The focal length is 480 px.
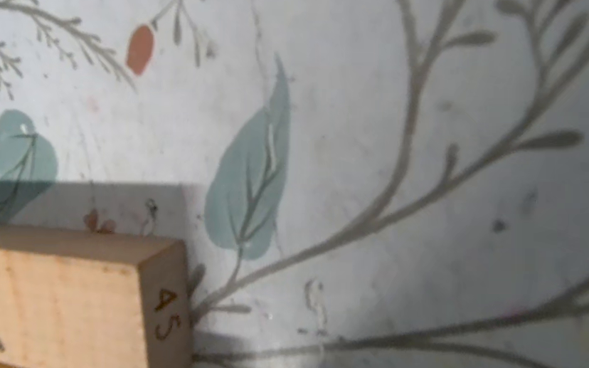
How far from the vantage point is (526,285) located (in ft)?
0.232

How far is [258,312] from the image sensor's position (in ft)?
0.288

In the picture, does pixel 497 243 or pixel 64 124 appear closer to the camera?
pixel 497 243

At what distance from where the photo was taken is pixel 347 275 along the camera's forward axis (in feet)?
0.264

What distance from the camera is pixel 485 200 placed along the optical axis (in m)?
0.071

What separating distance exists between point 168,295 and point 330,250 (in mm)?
31

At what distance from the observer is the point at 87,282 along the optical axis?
8.3 cm

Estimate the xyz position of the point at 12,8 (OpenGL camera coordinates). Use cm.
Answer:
(-5.9, 3.4, -9.8)

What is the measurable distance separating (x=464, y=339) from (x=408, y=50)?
0.042 m

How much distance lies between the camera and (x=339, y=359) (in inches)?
3.29

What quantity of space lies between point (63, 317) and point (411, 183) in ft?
0.219

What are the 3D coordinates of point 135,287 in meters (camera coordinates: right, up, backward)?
(-0.027, -0.017, -0.079)

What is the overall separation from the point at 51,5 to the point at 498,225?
0.296 ft

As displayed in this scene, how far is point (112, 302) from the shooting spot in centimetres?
8.1

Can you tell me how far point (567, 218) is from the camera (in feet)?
0.223

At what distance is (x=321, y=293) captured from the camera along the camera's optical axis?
0.272 ft

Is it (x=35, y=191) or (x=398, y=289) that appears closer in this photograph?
(x=398, y=289)

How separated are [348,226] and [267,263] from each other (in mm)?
17

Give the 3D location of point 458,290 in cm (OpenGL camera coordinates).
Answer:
(2.5, -1.5, -7.4)

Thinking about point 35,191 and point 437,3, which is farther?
point 35,191
